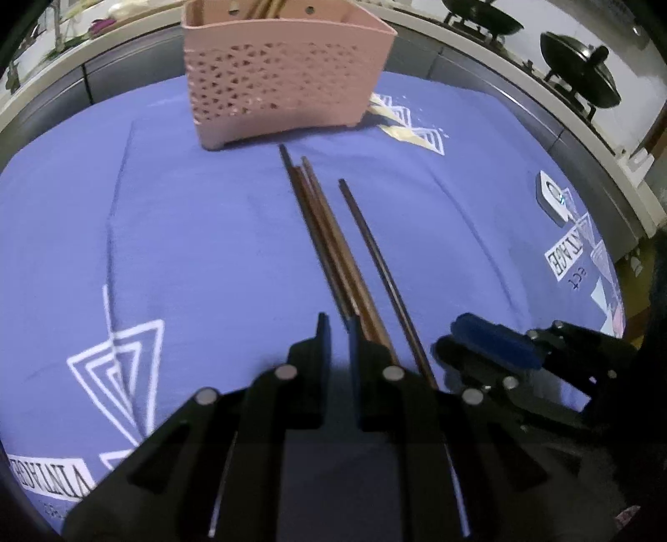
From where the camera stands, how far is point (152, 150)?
0.537ft

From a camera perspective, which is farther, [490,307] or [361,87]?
[361,87]

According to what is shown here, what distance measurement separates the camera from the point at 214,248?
139mm

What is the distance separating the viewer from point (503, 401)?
0.281ft

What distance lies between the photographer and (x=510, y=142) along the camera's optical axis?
1.098 ft

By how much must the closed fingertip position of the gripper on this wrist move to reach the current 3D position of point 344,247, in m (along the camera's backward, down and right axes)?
(-0.025, -0.045, 0.004)

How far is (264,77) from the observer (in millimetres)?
141

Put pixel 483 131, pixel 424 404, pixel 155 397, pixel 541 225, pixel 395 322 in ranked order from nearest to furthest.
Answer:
pixel 424 404 < pixel 155 397 < pixel 395 322 < pixel 541 225 < pixel 483 131

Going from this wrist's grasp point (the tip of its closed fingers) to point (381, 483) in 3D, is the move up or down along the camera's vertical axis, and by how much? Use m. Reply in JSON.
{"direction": "down", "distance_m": 0.084}

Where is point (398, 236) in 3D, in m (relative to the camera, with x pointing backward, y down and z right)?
(-0.172, -0.019, 0.041)

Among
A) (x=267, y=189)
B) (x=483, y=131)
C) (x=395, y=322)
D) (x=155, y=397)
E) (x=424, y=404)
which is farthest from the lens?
(x=483, y=131)

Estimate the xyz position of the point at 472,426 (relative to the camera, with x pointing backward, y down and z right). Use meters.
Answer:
(-0.053, 0.044, 0.037)

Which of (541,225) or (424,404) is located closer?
(424,404)

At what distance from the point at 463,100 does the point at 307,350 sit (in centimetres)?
51.3

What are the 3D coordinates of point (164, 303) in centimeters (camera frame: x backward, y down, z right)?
(-11.7, 2.2, -9.5)

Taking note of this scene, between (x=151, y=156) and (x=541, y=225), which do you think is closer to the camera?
(x=151, y=156)

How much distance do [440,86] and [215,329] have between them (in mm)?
535

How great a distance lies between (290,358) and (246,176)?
13.4 cm

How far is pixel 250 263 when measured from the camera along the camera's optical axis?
14.1 cm

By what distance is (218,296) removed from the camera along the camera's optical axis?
12.8 cm

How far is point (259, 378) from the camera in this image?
74 millimetres

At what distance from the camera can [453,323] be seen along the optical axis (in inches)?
5.59

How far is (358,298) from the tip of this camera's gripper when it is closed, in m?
0.023

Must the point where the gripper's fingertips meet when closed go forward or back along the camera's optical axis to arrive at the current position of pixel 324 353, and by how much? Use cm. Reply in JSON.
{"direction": "back", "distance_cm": 4.0}

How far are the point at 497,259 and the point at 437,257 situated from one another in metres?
0.064

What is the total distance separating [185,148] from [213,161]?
3.6 centimetres

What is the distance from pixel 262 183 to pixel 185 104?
0.545 ft
